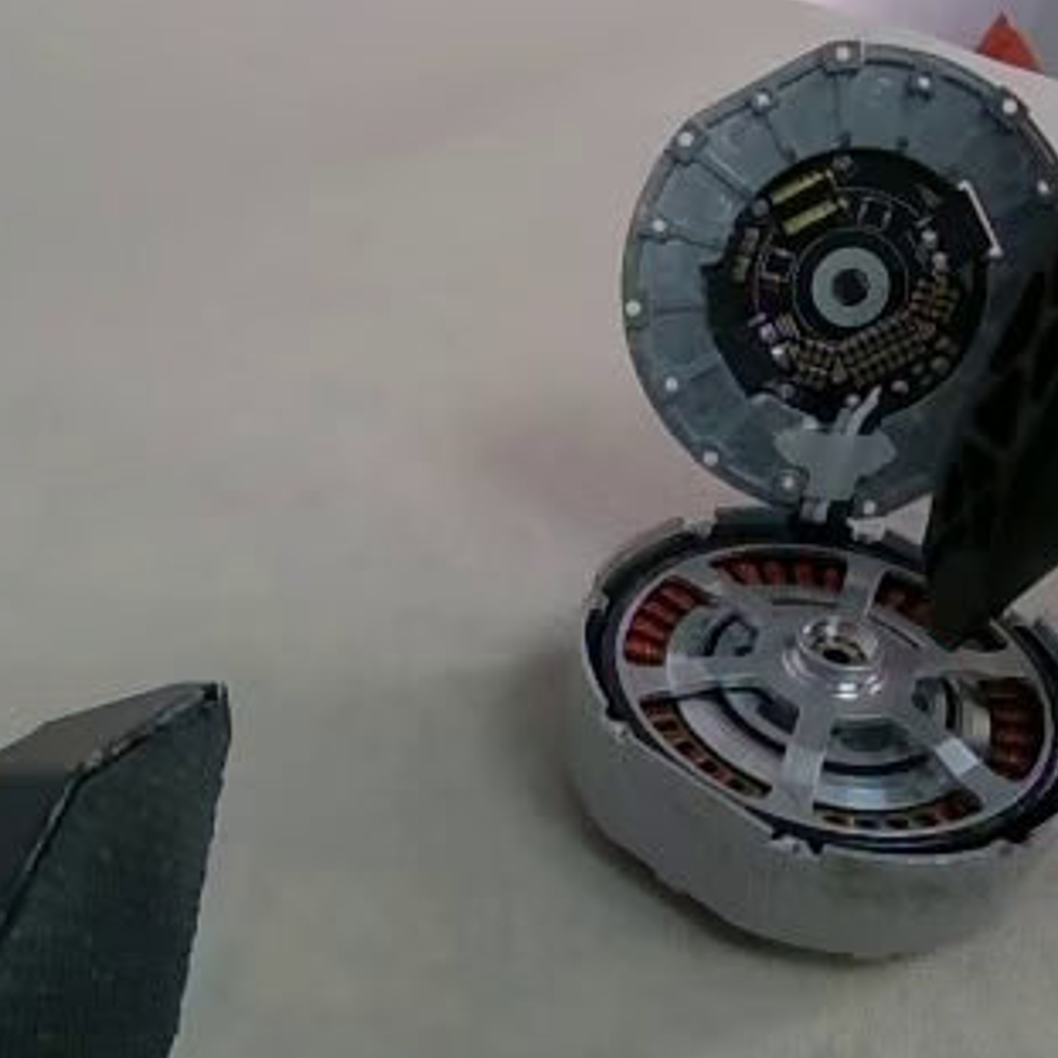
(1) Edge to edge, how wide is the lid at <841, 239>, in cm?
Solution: about 6.7 cm
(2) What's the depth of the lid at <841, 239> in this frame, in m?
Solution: about 0.233 m
